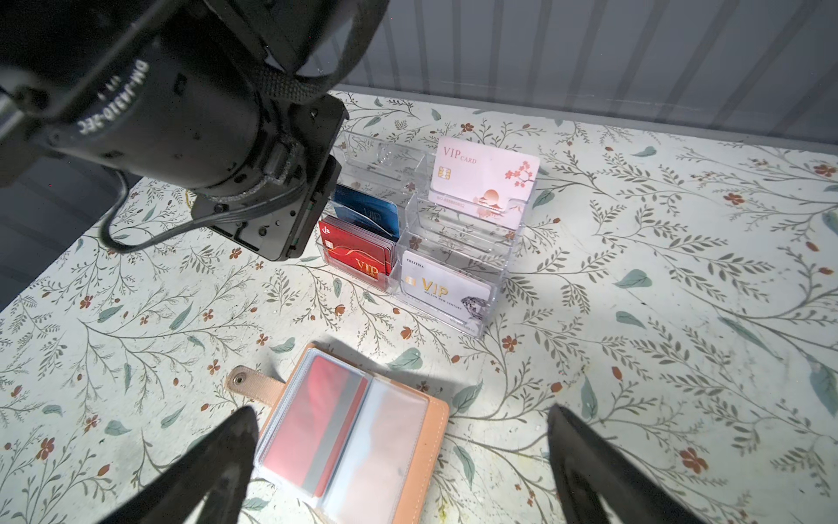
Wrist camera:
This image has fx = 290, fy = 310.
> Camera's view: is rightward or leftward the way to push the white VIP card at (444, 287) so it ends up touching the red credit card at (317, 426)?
leftward
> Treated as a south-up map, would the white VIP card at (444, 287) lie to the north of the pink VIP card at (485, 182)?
yes
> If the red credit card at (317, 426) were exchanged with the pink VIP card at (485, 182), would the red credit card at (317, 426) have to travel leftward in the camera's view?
no
